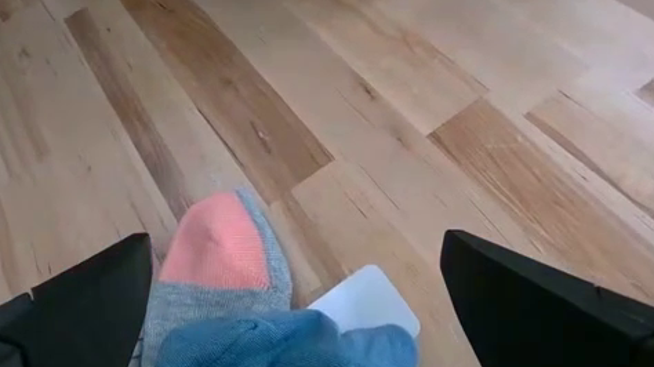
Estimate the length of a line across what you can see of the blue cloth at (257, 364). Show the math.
Real span ≈ 9.6 cm
Endpoints: (156, 364), (415, 364)
Apparent span = 415 - 156 = 259 px
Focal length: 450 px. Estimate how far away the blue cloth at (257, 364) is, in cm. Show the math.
Distance from the camera = focal length * real span / apparent span = 450 * 9.6 / 259 = 16.7 cm
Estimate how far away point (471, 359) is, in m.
0.189
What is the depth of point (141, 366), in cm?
18.7
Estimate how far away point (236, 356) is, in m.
0.158
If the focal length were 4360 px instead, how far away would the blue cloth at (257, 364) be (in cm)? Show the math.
Distance from the camera = focal length * real span / apparent span = 4360 * 9.6 / 259 = 161.6 cm
